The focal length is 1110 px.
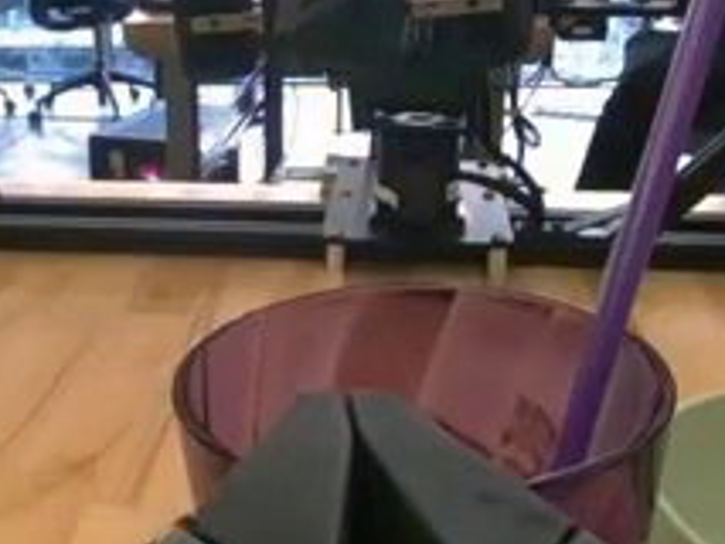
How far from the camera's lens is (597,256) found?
0.767m

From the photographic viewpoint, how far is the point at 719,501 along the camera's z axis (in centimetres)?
39.2

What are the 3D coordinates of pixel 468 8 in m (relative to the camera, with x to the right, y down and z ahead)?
(0.052, -0.133, 0.562)

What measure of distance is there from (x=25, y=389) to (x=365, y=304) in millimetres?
375

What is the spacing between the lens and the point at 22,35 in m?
4.758

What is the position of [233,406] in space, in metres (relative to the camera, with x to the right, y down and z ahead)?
(-0.027, 0.028, 0.227)

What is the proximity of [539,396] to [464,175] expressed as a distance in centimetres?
53.2

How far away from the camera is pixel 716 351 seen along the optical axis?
639 mm

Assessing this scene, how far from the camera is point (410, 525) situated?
0.267ft

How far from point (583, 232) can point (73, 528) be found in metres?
0.443

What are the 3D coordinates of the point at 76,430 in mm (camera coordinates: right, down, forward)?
(-141, 78, 530)

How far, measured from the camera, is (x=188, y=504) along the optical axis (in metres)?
0.470

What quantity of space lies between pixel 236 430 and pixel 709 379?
433 millimetres

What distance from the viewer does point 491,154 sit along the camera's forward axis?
0.757m

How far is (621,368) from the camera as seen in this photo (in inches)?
8.46

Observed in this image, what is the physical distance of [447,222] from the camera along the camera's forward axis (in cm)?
76.7
